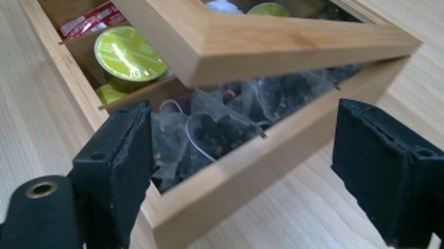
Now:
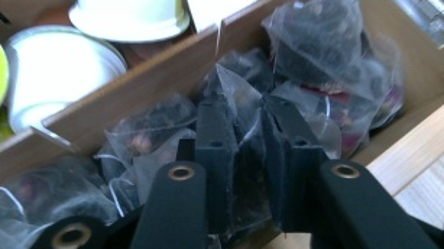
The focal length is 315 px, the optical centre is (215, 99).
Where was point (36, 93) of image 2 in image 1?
hidden
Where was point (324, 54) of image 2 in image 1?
hidden
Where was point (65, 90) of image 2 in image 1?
hidden
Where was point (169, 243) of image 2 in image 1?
on the gripper
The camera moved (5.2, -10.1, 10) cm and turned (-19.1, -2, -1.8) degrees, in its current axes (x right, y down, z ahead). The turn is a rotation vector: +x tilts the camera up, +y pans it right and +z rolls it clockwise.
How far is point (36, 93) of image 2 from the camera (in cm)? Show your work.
Same point in image 1: hidden, so can't triangulate
Depth: about 11.6 cm
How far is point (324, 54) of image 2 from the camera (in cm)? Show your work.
Same point in image 1: hidden, so can't triangulate
Depth: about 11.7 cm
